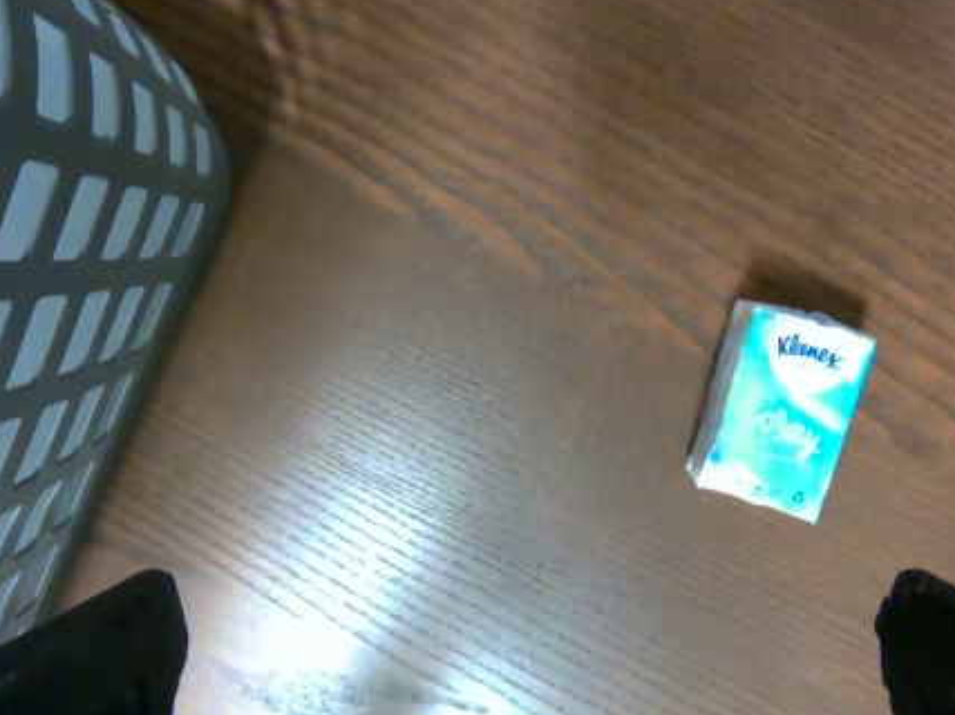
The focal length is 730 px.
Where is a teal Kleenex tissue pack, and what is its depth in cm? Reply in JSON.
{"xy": [783, 410], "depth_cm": 27.3}
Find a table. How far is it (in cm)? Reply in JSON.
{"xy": [531, 680], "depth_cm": 32.0}
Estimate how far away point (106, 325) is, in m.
0.222
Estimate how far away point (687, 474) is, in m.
0.308
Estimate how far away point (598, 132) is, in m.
0.295
